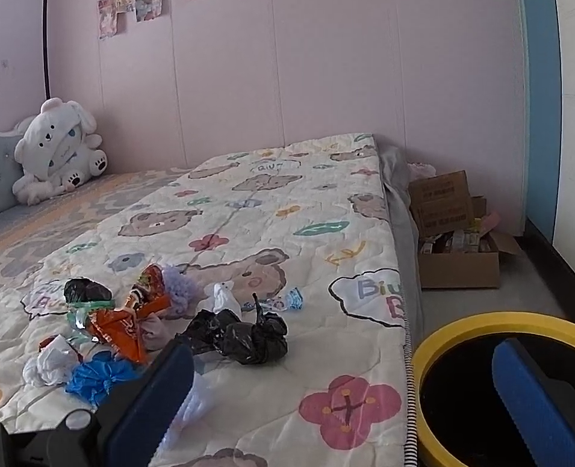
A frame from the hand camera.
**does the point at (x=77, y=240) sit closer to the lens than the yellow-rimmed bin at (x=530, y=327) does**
No.

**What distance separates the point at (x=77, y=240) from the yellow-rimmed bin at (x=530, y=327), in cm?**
They're about 106.4 cm apart.

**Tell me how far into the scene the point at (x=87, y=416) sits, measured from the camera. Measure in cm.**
Approximately 7.3 cm.

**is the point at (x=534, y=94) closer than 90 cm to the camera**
No.

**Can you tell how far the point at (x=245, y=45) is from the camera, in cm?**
The point at (x=245, y=45) sits about 172.2 cm away.

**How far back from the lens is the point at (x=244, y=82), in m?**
1.800 m, roughly.

